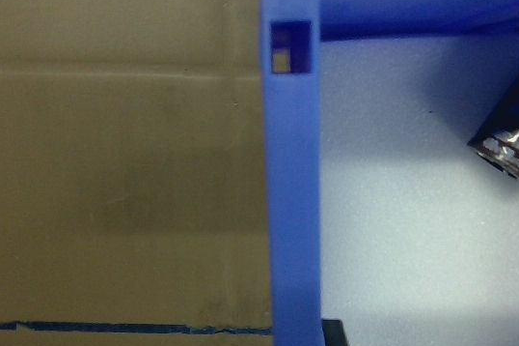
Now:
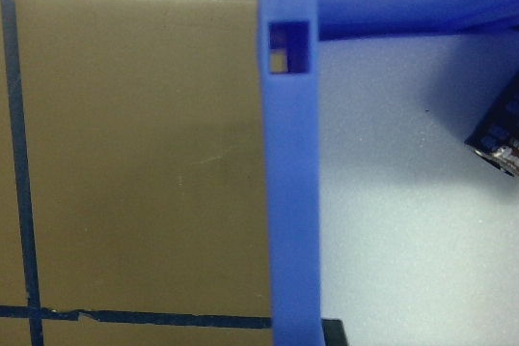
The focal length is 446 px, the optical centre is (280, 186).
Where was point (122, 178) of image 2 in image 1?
[49, 211]
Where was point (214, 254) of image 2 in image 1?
[131, 273]
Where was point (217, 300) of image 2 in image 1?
[136, 311]
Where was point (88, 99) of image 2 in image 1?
[15, 146]
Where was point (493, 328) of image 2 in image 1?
hidden
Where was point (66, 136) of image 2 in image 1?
out of view
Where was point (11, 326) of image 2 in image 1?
out of view
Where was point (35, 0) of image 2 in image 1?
out of view
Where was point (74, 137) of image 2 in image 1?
[5, 178]
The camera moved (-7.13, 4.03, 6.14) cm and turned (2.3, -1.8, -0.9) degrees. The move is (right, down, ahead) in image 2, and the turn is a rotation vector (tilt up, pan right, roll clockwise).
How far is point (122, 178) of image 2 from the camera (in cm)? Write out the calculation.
Match in image 1: (49, 211)
Lens distortion: small
Corrected for the turn = (49, 211) rotated by (-2.3, 1.8, 0.9) degrees = (65, 225)
Disparity in x = 65 − 122 = -57 px
Pixels from centre = 65 − 280 = -215 px
Depth = (focal length × move right − pixels from centre × move ahead) ÷ disparity = (446 × (-7.13) − (-215) × 6.14) ÷ (-57) = (-3179.98 − (-1320.1)) ÷ (-57) = -1859.88 ÷ (-57) = 32.6 cm
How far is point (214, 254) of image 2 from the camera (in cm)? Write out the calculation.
Match in image 1: (131, 273)
Lens distortion: small
Corrected for the turn = (131, 273) rotated by (-2.3, 1.8, 0.9) degrees = (144, 289)
Disparity in x = 144 − 214 = -70 px
Pixels from centre = 144 − 280 = -136 px
Depth = (focal length × move right − pixels from centre × move ahead) ÷ disparity = (446 × (-7.13) − (-136) × 6.14) ÷ (-70) = (-3179.98 − (-835.04)) ÷ (-70) = -2344.94 ÷ (-70) = 33.5 cm
